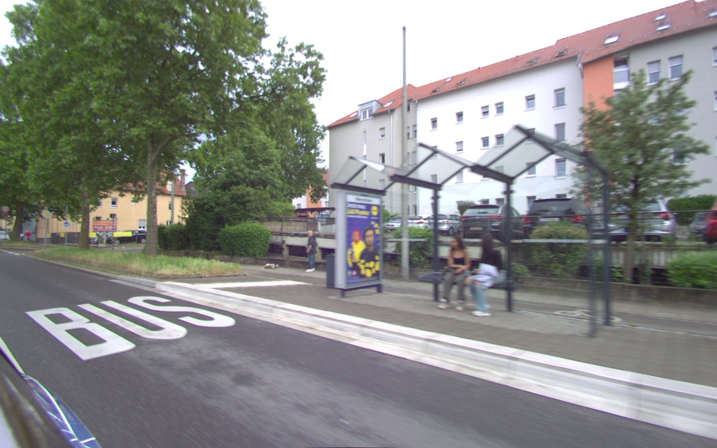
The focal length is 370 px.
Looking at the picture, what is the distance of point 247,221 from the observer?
2024cm

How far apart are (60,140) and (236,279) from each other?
1540 centimetres

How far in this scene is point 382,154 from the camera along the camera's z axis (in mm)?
38935

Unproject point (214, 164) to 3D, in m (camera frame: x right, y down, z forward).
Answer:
(-14.18, -5.74, 38.05)

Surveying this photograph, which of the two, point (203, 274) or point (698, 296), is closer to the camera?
point (698, 296)

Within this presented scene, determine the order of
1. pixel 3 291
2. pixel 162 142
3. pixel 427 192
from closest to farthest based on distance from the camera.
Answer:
pixel 3 291 < pixel 162 142 < pixel 427 192

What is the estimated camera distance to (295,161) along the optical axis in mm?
40256

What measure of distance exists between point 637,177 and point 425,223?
6142 mm

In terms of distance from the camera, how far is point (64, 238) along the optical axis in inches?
1806

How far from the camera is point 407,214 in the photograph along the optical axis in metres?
12.4

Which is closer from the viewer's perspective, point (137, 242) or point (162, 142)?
point (162, 142)

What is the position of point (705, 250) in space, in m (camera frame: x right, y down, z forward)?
(8.37, 0.65, 8.85)

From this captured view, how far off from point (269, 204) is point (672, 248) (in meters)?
19.5

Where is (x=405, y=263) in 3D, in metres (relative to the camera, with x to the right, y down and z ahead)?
(1.74, 1.30, 12.34)

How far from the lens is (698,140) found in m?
8.88

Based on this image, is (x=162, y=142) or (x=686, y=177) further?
(x=162, y=142)

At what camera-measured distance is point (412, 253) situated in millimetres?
12870

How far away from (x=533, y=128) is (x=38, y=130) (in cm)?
2360

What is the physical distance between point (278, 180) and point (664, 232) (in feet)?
74.5

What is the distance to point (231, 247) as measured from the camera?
20.5 m

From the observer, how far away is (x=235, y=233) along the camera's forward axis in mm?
19914

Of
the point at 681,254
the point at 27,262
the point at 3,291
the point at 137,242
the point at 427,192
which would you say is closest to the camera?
the point at 681,254

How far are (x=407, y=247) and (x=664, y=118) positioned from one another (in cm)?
722
